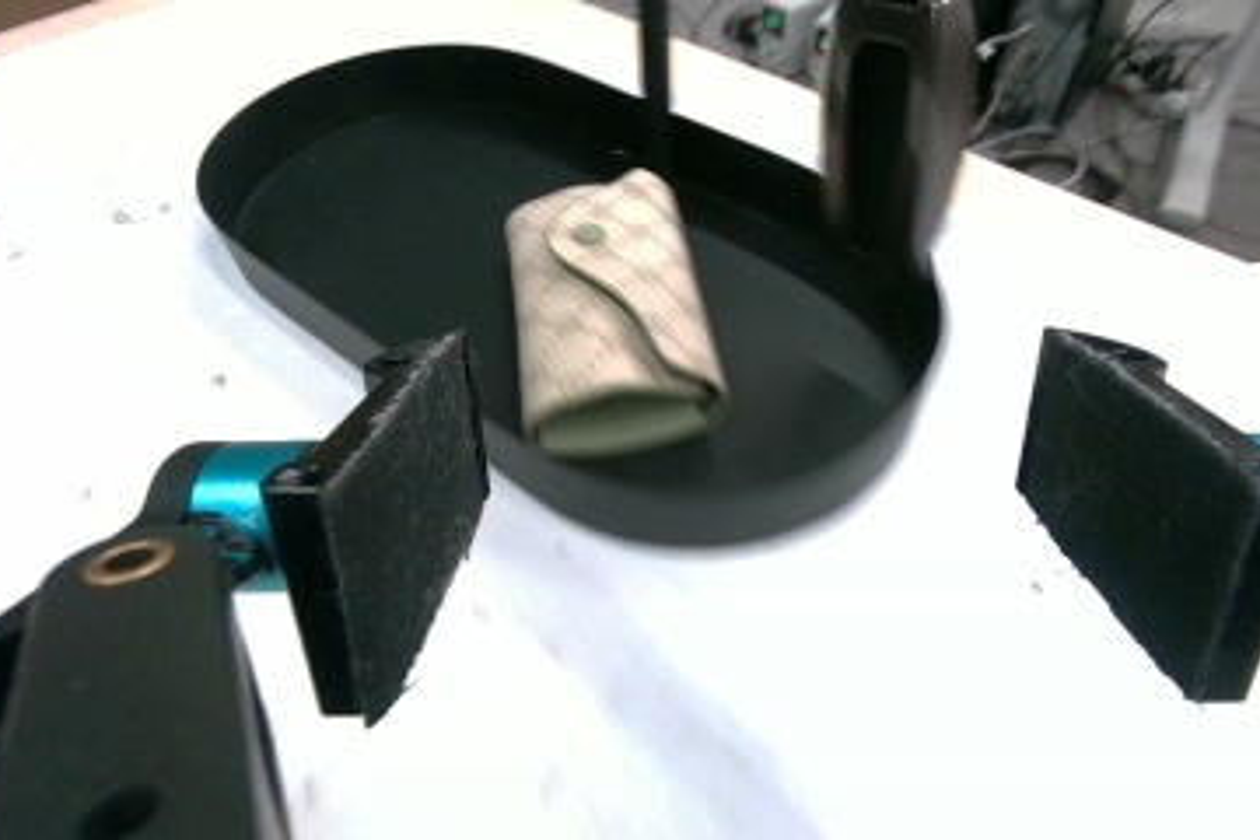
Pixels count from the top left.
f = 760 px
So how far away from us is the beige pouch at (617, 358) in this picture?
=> 22.3 cm
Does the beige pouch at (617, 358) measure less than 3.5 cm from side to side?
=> no
